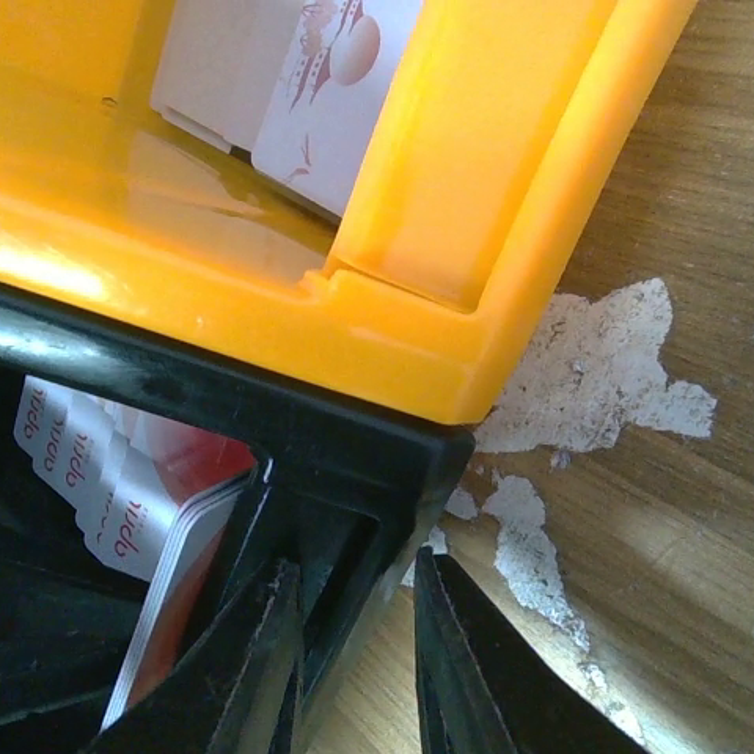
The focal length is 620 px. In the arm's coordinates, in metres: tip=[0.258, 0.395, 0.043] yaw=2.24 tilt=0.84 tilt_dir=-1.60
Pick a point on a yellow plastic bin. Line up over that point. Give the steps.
Yellow plastic bin: at (165, 236)
Spot straight below the gripper: (359, 590)
Gap right in the picture: about 0.001 m
Gap up in the picture: about 0.049 m
Picture right, in the arm's axes = (cos(yaw), sin(yaw)) = (cos(2.24), sin(2.24)) = (-0.620, 0.784)
Picture up, in the arm's axes = (-sin(yaw), cos(yaw)) = (-0.784, -0.620)
Move = gap right * picture right + gap up * picture up = 0.001 * (-0.620, 0.784) + 0.049 * (-0.784, -0.620) = (-0.039, -0.030) m
Target = tip + move = (0.258, 0.395) + (-0.039, -0.030) = (0.219, 0.365) m
Length of the move = sqrt((-0.039)^2 + (-0.030)^2) = 0.049 m
Lined up before the move (within 0.02 m)? 0.049 >= 0.02, so no
